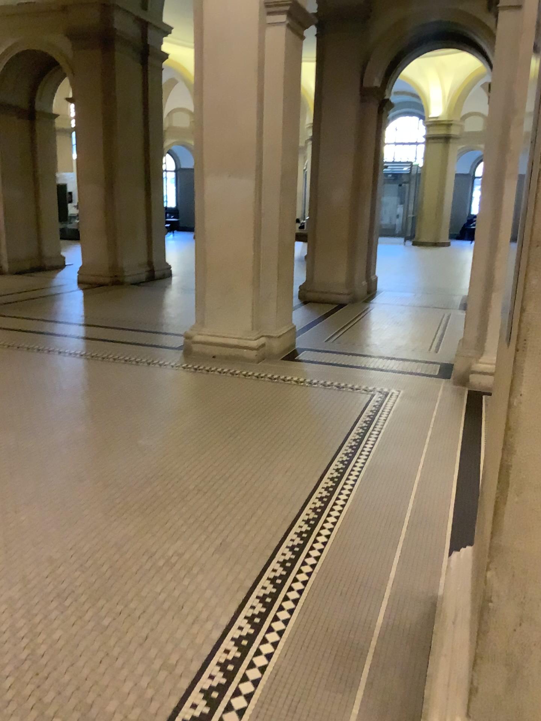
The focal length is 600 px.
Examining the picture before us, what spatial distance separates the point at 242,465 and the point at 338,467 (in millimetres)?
558

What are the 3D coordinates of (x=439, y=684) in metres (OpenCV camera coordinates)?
(0.50, 0.97, 1.75)

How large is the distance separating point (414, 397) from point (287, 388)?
1.01 metres

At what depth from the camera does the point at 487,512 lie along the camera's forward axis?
140cm

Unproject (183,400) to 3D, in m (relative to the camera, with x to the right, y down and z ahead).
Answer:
(-0.66, 0.36, 4.58)

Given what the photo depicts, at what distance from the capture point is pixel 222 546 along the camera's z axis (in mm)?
2654

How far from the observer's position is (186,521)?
286 cm

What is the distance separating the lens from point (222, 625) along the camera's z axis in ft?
7.04

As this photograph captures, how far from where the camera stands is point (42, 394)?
4562 mm

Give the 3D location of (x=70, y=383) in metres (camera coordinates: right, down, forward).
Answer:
(-1.60, 0.25, 4.83)

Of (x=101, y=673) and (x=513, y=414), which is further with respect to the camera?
(x=101, y=673)

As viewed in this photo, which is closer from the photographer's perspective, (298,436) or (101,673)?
(101,673)

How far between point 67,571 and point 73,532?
307 mm

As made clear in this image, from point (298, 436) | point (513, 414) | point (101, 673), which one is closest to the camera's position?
point (513, 414)

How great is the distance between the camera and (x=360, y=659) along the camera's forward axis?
2.02 m

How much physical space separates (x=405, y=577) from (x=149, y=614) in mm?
1037

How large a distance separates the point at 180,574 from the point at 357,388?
2755 mm

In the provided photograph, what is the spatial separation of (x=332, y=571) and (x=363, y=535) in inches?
13.3

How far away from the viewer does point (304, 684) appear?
6.26ft

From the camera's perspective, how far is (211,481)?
3277 millimetres

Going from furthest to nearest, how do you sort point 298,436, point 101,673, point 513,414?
point 298,436 > point 101,673 > point 513,414

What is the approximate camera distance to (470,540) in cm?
259
